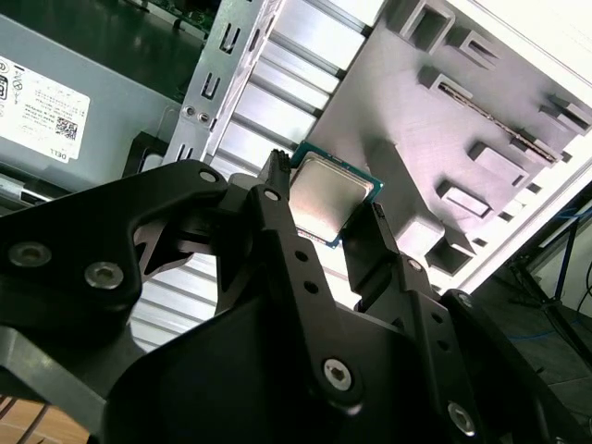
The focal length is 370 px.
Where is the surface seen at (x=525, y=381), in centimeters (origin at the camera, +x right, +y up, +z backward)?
(5.8, -4.0, -9.1)

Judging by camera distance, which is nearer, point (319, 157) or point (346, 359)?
point (346, 359)

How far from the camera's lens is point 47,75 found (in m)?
0.175

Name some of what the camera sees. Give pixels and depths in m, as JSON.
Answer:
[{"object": "cpu", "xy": [332, 206], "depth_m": 0.152}]

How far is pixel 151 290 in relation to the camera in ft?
1.529

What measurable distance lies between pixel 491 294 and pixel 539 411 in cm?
169.8

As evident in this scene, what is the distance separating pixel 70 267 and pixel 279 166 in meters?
0.090

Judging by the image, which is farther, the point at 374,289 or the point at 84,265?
the point at 374,289

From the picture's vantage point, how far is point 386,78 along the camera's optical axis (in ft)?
1.039

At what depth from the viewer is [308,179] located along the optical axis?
0.149 metres

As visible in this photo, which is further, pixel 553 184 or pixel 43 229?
pixel 553 184

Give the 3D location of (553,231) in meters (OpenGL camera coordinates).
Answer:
(0.827, -0.035, -1.158)

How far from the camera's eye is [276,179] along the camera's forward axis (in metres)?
0.132

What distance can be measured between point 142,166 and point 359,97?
210 mm

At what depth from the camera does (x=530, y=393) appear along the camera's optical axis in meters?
0.088

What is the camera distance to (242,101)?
336 millimetres

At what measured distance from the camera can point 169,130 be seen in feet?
0.614

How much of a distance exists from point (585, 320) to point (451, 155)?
1.616 metres
